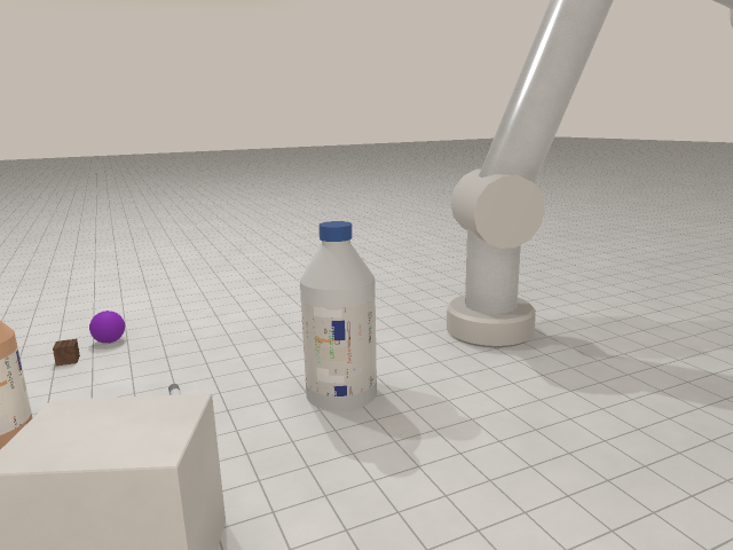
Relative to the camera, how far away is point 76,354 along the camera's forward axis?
0.628 meters

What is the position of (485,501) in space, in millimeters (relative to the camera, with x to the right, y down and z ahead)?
(83, 159, 390)

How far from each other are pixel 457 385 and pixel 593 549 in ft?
0.740

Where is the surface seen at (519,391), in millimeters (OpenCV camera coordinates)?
(149, 113, 543)

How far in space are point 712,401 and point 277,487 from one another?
0.403 metres

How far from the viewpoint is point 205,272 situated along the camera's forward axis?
38.99 inches

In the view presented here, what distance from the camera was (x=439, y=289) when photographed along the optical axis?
86.4cm

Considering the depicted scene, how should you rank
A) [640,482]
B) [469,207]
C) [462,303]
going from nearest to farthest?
1. [640,482]
2. [469,207]
3. [462,303]

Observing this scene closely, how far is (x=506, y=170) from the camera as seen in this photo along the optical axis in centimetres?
61.1

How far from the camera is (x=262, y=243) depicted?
1.206m

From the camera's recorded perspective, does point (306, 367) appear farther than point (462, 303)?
No

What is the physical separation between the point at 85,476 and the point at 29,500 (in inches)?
1.26

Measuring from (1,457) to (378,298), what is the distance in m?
0.582

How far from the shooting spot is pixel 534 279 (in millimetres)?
906

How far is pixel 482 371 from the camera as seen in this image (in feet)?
1.921

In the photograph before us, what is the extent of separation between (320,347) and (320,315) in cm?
3.1

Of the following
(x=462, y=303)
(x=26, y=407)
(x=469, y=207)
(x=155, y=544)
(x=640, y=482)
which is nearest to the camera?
(x=155, y=544)

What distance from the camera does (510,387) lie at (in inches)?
21.66

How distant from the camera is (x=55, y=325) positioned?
2.443ft

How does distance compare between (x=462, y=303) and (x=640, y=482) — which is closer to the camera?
(x=640, y=482)

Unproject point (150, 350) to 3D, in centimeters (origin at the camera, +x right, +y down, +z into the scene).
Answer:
(-25.6, 8.9, 66.0)

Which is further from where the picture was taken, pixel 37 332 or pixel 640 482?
pixel 37 332

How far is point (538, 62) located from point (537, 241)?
62.4 centimetres
